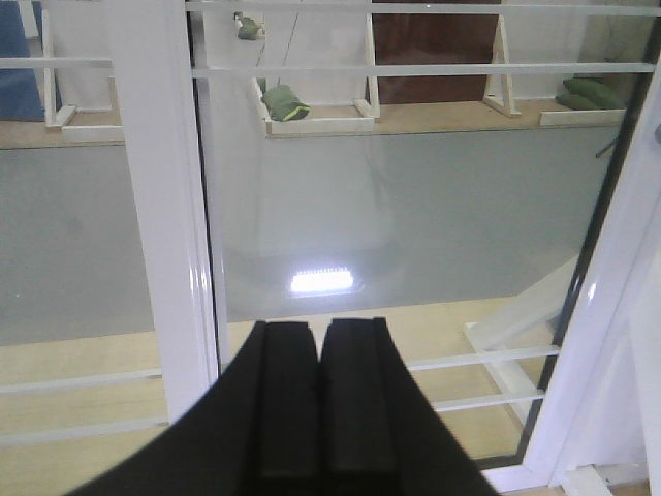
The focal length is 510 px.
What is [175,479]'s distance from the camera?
0.064 m

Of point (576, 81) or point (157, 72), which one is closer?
point (157, 72)

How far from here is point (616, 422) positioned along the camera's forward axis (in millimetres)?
925

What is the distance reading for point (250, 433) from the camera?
0.076 metres

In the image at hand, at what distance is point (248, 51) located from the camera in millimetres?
501

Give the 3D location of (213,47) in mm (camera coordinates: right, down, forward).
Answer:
(-106, -168, 489)

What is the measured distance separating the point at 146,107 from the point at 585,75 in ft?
1.636

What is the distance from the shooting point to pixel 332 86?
539mm

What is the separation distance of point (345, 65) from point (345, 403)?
48.9cm

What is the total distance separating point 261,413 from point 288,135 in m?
0.494

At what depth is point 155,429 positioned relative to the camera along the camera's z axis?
31.74 inches

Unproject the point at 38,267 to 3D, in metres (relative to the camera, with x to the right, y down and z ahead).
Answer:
(-0.332, 0.050, 0.596)

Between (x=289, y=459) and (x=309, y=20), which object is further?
(x=309, y=20)

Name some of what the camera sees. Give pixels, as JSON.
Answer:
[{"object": "door glass", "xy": [413, 207]}]

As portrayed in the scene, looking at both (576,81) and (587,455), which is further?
(587,455)

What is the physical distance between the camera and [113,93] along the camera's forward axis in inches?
19.77

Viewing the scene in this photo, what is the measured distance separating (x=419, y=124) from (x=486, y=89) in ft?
0.280

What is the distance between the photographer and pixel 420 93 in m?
0.568
